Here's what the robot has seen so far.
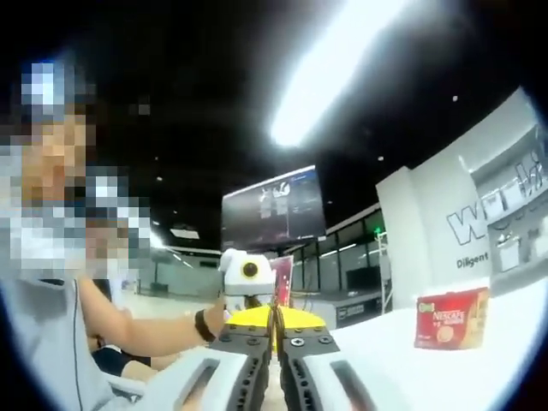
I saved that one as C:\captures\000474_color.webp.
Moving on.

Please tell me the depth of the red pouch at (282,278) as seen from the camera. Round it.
The camera is 30 in from the red pouch at (282,278).
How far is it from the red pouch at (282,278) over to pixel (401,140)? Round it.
It's about 93 in.
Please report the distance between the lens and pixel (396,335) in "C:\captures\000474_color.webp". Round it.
Pixel (396,335) in "C:\captures\000474_color.webp" sits about 19 in away.
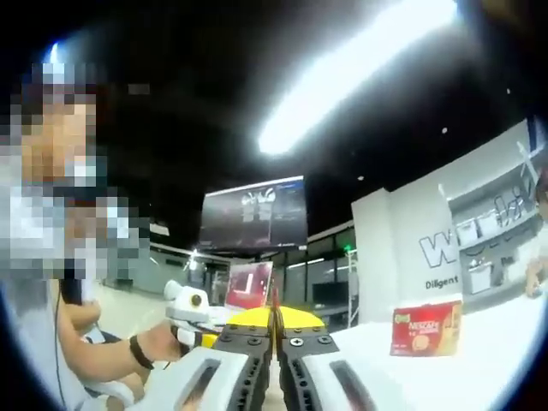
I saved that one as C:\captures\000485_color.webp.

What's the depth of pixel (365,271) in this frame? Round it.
Estimated at 97 in.
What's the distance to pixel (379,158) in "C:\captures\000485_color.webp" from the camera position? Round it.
I'd say 81 in.
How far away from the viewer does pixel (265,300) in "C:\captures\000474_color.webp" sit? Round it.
Roughly 10 in.
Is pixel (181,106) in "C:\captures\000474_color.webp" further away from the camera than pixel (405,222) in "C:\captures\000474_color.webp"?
No.
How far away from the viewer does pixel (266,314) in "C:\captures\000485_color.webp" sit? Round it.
I'd estimate 4 in.
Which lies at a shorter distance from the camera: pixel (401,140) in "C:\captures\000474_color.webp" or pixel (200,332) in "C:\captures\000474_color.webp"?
Pixel (200,332) in "C:\captures\000474_color.webp" is in front.
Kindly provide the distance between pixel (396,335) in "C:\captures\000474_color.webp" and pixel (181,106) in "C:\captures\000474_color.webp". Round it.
~98 in
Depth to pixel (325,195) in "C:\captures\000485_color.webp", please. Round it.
Depth: 115 in.
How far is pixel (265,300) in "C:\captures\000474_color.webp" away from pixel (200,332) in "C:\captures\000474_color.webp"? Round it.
About 7 in, straight-line.
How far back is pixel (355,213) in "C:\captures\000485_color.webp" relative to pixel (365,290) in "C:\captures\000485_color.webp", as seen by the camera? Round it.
21 in more distance.
